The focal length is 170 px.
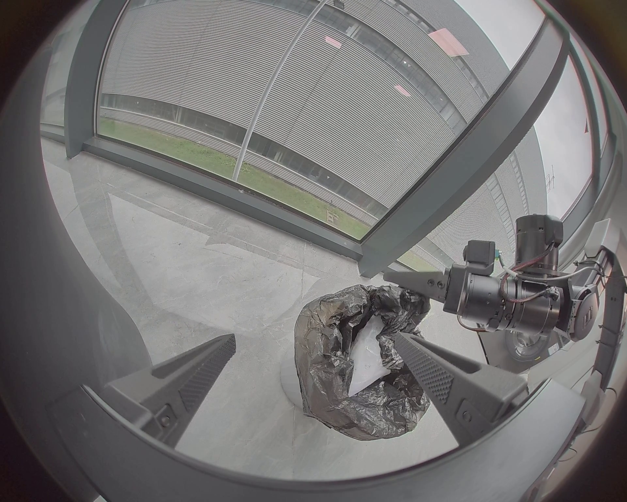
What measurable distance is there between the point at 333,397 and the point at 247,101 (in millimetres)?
670

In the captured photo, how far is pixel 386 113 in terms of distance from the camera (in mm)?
390

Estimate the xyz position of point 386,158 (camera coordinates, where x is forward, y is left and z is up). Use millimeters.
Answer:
(498, -244, 314)

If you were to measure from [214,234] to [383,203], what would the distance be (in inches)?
24.23

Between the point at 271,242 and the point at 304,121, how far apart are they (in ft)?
1.314

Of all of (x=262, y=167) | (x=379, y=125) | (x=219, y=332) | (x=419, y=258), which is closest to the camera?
(x=219, y=332)

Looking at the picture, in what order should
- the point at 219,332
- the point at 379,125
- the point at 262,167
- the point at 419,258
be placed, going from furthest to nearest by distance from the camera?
1. the point at 419,258
2. the point at 262,167
3. the point at 379,125
4. the point at 219,332

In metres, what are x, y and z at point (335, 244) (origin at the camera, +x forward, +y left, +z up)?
(0.686, -0.087, 0.029)

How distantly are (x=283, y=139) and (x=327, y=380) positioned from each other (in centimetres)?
58.8

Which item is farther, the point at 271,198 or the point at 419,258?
the point at 419,258

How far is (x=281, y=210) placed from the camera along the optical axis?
2.059ft

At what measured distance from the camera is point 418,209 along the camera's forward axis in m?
0.527

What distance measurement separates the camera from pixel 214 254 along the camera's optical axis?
1.402 ft

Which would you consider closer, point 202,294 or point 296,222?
point 202,294

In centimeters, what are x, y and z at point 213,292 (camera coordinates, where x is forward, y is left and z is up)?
(36.8, 24.4, -9.8)

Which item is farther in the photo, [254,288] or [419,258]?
[419,258]

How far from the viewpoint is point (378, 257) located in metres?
0.644

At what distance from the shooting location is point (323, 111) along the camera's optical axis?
1.318 ft

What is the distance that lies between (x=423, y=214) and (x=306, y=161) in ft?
1.404

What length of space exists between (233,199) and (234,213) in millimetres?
48

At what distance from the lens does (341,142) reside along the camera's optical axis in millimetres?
469

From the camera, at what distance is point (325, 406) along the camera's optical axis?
146mm

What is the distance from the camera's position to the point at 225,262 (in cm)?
43.3
